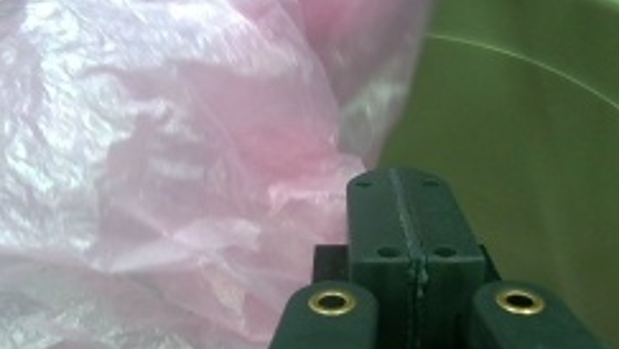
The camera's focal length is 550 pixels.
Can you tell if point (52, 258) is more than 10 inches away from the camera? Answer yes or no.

no

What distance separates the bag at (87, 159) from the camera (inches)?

approx. 5.6 inches

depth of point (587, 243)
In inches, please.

approx. 7.7 inches

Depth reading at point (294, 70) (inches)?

approx. 6.6 inches

